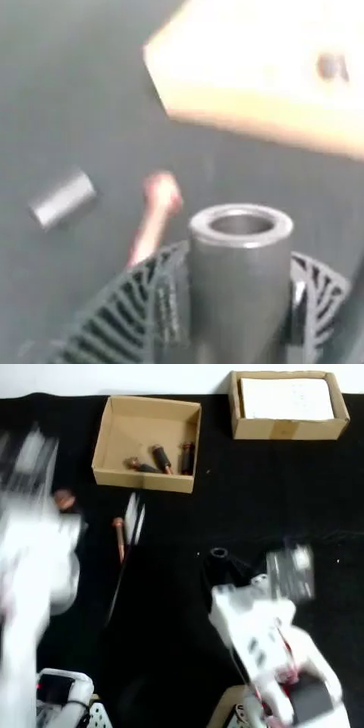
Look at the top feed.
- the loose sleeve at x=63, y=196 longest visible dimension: 4 centimeters
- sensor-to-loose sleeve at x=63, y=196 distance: 36 centimeters
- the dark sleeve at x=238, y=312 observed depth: 11 centimeters
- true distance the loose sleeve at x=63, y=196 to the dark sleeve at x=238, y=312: 27 centimeters
